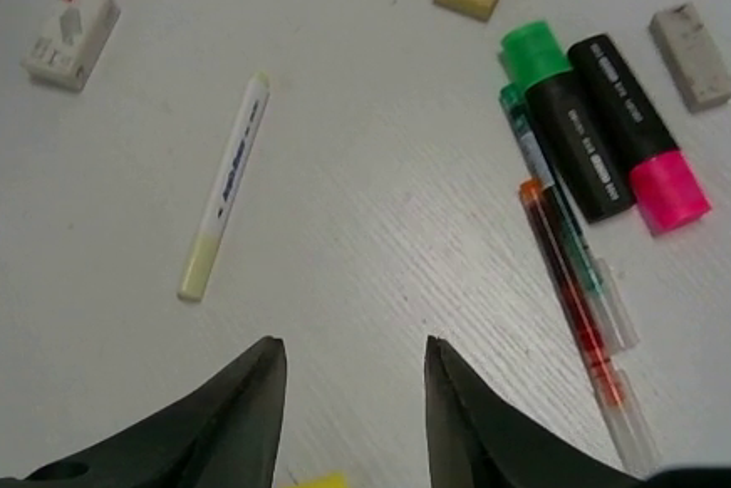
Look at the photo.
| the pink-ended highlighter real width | 2.7 centimetres |
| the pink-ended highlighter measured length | 10.4 centimetres |
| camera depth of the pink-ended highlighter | 30.0 centimetres |
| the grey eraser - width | 2.3 centimetres |
